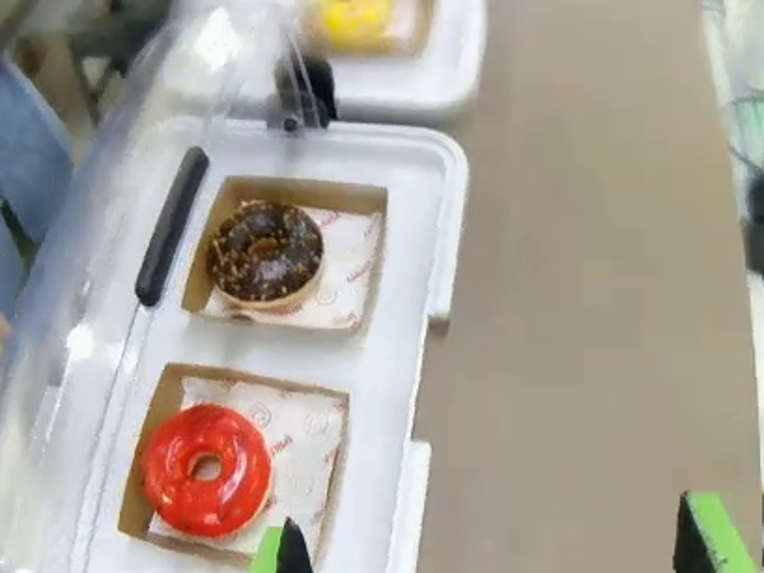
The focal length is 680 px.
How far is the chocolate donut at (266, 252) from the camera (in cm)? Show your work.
Actual size ≈ 9.2 cm
Opposite edges: (206, 255), (322, 255)
Size in pixels = 322 − 206 = 116 px
Distance = focal length × actual size / size in pixels = 680 × 9.2 / 116 = 53.9 cm
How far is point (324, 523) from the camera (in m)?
0.44
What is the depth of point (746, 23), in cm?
87.6
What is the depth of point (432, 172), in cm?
56.7
